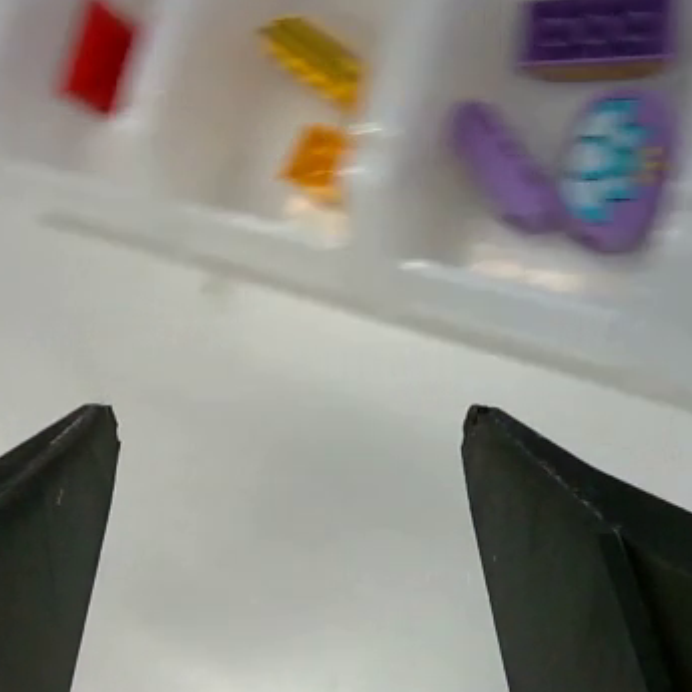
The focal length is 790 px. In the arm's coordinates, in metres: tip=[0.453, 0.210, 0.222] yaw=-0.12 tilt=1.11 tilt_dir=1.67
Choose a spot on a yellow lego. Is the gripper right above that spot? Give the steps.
Yellow lego: pixel (313, 55)
Going straight down, the gripper lands at: (496, 451)
Offset right in the image ~ -0.070 m
Offset up in the image ~ 0.187 m
Image right, in the arm's axes = (cos(yaw), sin(yaw)) = (cos(-0.12), sin(-0.12)) = (0.993, -0.120)
Image up, in the arm's axes = (-sin(yaw), cos(yaw)) = (0.120, 0.993)
Move = offset right * image right + offset up * image up = -0.070 * (0.993, -0.120) + 0.187 * (0.120, 0.993) = (-0.047, 0.194) m
Goal = tip + move = (0.453, 0.210) + (-0.047, 0.194) = (0.406, 0.404) m
Length of the move = sqrt((-0.047)**2 + 0.194**2) = 0.200 m
Lined up (within 0.02 m)? 0.200 >= 0.02, so no
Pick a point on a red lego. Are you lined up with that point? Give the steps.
Red lego: pixel (95, 65)
Going straight down, the gripper lands at: (496, 451)
Offset right in the image ~ -0.208 m
Offset up in the image ~ 0.219 m
Image right, in the arm's axes = (cos(yaw), sin(yaw)) = (cos(-0.12), sin(-0.12)) = (0.993, -0.120)
Image up, in the arm's axes = (-sin(yaw), cos(yaw)) = (0.120, 0.993)
Move = offset right * image right + offset up * image up = -0.208 * (0.993, -0.120) + 0.219 * (0.120, 0.993) = (-0.180, 0.242) m
Goal = tip + move = (0.453, 0.210) + (-0.180, 0.242) = (0.273, 0.452) m
Length of the move = sqrt((-0.180)**2 + 0.242**2) = 0.302 m
Lined up (within 0.02 m)? 0.302 >= 0.02, so no
